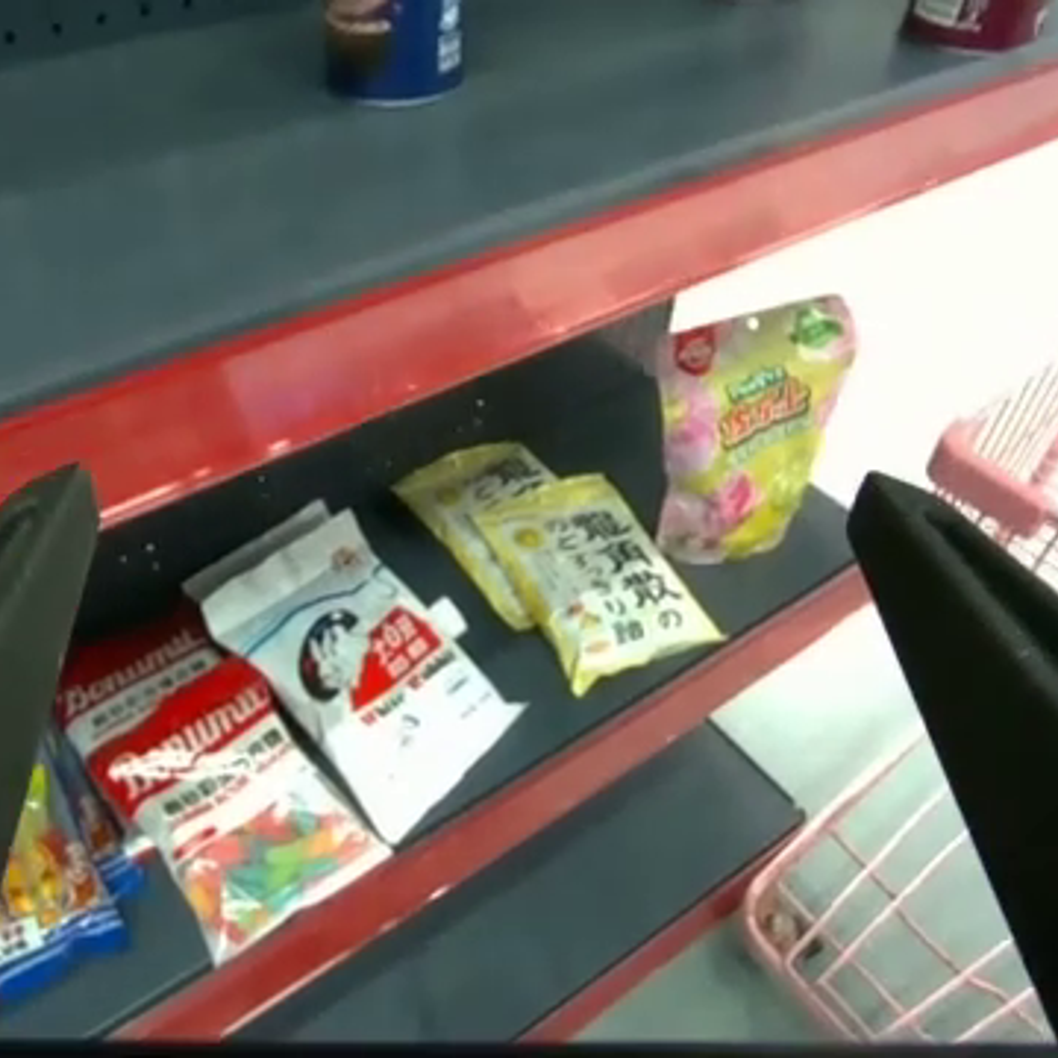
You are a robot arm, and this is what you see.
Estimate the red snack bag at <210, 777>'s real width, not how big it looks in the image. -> Approximately 103 millimeters
